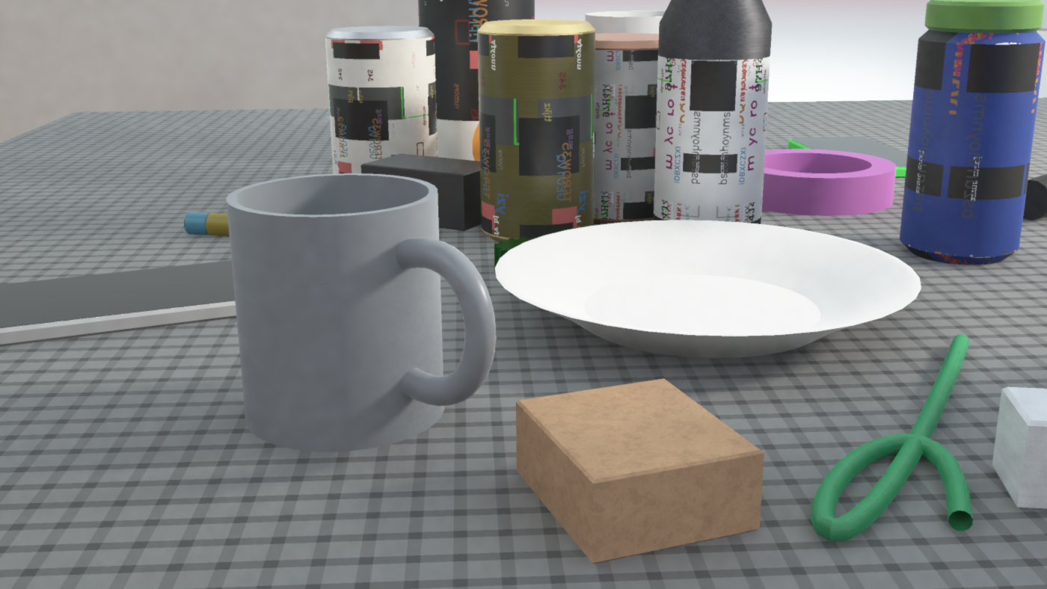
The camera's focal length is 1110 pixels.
How far is the spot at (600, 118) from the jar at (972, 129)? Roughly is fine.
=> Just about 206mm.
I'd like to know the distance between the can at (536, 126) and the box at (637, 469). Roughly is fine.
=> 337mm
Tell me the distance from the viewpoint to the spot at (87, 304). Roughly is fine.
=> The camera is 506mm from the spot at (87, 304).
The box at (637, 469) or the can at (536, 126): which one is farther away from the camera?
=> The can is further away.
Which of the spot at (509, 321) and the spot at (600, 118) is at the greater distance from the camera?
=> Probably the spot at (600, 118).
Estimate, in the real 3D scene, the distance from the spot at (588, 291) to the spot at (244, 17). Roughly is fine.
=> About 3815mm, straight-line.
